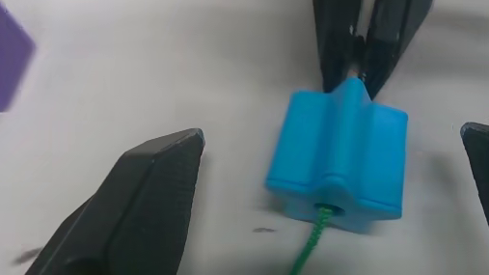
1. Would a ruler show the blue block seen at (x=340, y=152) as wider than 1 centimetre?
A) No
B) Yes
B) Yes
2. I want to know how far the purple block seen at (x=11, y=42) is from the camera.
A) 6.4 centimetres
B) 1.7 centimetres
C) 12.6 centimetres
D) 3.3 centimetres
C) 12.6 centimetres
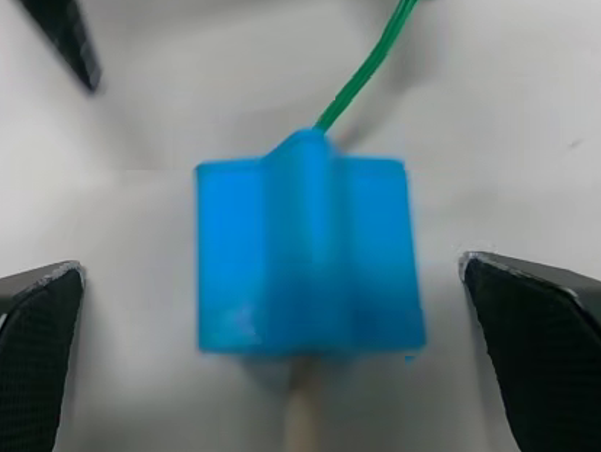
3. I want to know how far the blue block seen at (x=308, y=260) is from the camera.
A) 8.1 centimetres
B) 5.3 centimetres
A) 8.1 centimetres
